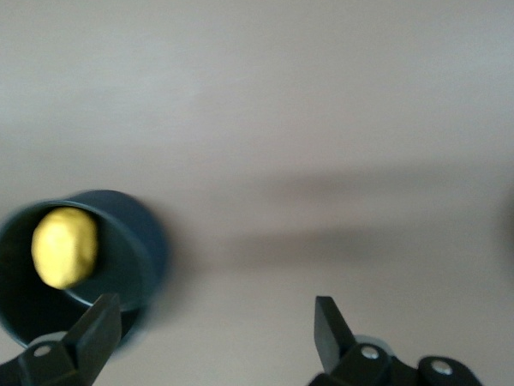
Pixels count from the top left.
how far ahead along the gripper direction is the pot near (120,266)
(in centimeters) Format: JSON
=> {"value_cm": 21.9}
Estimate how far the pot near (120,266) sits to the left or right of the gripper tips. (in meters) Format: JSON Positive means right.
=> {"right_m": -0.130}
